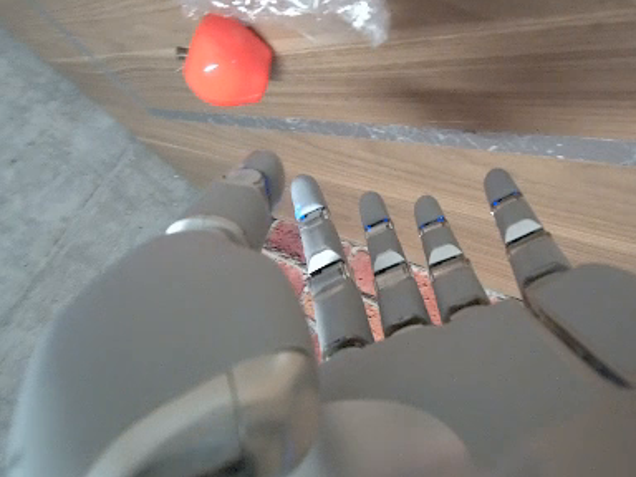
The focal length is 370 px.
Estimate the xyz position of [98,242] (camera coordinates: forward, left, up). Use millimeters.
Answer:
(788, 426, -8)

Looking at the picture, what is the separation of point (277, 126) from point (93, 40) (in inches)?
10.05

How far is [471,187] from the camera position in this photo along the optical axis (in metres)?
0.287

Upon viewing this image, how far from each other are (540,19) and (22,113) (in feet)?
2.566

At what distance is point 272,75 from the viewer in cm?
31.4

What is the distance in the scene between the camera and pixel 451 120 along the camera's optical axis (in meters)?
0.236

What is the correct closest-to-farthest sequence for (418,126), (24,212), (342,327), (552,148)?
(342,327) → (552,148) → (418,126) → (24,212)

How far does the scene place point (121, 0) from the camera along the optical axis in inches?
13.77

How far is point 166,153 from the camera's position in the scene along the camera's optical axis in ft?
2.523

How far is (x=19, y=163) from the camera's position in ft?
2.241

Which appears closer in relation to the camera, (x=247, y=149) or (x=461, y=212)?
(x=461, y=212)

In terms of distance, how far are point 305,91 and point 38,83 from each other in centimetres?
59.3

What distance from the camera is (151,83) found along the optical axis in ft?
1.591

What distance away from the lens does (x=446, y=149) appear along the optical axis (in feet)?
0.873

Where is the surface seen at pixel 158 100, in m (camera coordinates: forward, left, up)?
(0.526, 0.209, 0.170)

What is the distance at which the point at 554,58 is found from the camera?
0.535 feet

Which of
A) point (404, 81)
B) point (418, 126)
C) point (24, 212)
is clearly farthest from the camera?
point (24, 212)

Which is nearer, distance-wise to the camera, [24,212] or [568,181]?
[568,181]

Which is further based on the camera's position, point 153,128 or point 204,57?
point 153,128

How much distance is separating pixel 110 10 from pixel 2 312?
0.578m

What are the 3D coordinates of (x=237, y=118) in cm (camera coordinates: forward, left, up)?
(42.7, 8.7, 12.3)

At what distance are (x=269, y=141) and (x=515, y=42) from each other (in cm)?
30.7

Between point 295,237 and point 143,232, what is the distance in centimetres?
36.8
